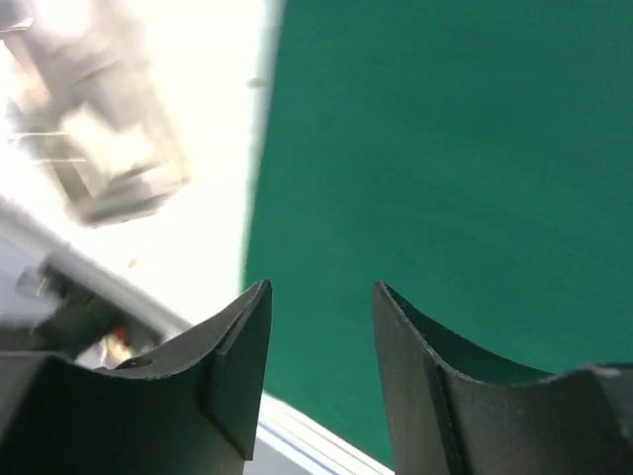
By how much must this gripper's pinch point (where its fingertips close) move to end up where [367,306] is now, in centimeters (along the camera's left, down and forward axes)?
(-3.5, 3.1, 15.8)

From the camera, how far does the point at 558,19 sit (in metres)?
0.179

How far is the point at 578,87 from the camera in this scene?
18.7 centimetres

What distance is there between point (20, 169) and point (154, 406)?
507 mm

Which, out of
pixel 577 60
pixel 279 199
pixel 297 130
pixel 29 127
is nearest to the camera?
pixel 577 60

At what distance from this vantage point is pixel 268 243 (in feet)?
1.055

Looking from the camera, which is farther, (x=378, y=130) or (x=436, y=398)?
(x=378, y=130)

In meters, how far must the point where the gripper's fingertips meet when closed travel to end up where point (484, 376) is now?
0.089

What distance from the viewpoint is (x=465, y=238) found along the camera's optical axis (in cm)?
24.8

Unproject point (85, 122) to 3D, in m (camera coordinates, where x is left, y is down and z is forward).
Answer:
(0.215, -0.110, 0.347)

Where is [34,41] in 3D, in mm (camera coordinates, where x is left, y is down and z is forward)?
(246, -172, 326)

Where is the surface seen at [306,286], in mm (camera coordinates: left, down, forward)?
(15, 36, 326)

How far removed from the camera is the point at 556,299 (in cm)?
24.1

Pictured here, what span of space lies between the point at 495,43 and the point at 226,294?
0.988ft

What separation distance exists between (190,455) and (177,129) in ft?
0.948

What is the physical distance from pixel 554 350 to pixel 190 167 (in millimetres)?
304

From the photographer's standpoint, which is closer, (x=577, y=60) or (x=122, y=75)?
(x=577, y=60)

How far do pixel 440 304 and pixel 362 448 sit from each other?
0.215 m

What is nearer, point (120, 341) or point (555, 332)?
point (555, 332)

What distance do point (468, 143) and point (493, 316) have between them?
120 millimetres

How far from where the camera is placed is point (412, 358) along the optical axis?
8.5 centimetres

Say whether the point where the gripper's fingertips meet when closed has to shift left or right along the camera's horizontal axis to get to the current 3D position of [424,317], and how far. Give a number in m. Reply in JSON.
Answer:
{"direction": "right", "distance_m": 0.029}

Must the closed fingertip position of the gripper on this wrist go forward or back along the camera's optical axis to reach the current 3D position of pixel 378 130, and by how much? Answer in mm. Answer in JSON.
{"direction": "forward", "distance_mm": 90}

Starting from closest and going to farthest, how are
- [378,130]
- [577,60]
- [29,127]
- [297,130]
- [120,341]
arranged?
[577,60]
[378,130]
[297,130]
[29,127]
[120,341]

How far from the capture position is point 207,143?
303 mm

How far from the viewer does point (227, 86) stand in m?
0.271

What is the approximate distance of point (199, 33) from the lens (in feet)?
0.858
